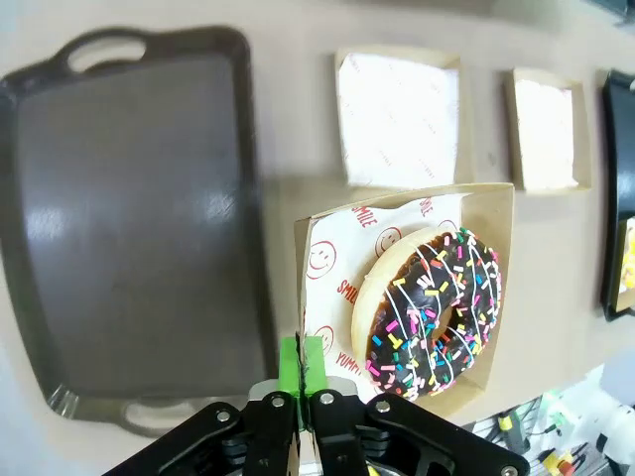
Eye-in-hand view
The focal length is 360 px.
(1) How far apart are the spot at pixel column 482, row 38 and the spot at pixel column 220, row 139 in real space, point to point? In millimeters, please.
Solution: About 319 millimeters
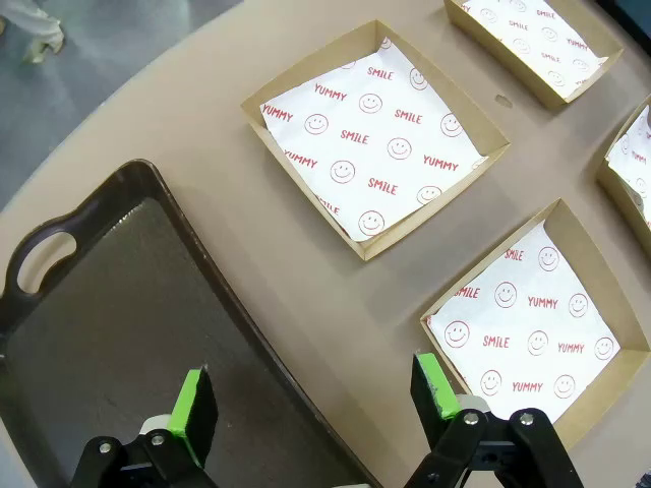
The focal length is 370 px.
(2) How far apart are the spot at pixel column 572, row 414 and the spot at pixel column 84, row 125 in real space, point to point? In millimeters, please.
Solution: About 492 millimeters
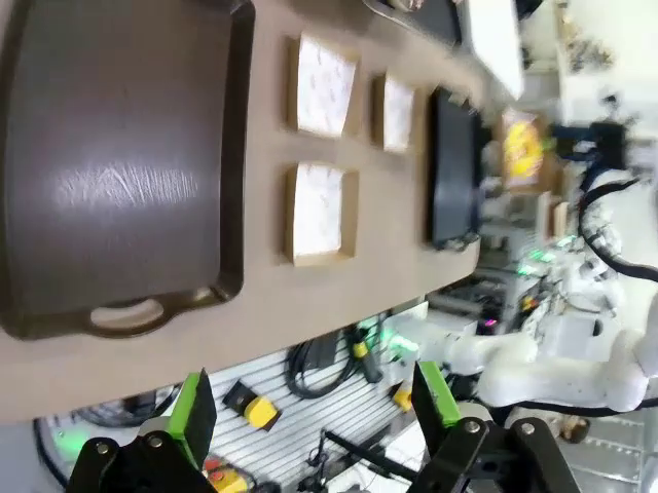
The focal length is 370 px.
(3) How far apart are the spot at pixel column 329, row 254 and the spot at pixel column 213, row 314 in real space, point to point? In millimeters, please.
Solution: About 217 millimeters
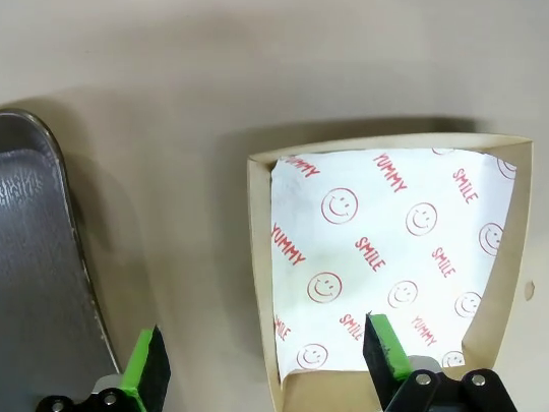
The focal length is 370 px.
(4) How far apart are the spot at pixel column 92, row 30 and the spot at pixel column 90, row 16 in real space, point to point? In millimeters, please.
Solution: About 7 millimeters
